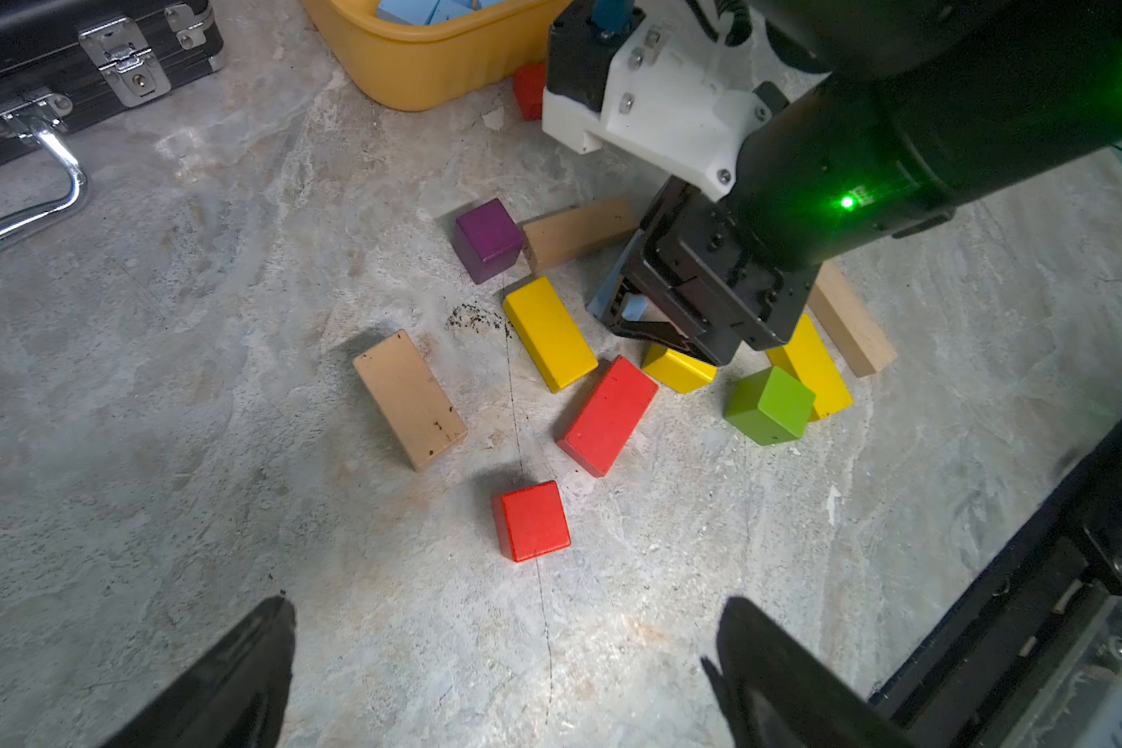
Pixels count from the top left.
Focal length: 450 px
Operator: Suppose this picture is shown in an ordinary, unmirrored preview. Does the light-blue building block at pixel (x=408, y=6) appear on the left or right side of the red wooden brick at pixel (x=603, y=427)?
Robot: Left.
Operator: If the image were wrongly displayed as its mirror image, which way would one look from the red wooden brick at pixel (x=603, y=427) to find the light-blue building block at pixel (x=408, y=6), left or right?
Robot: Right.
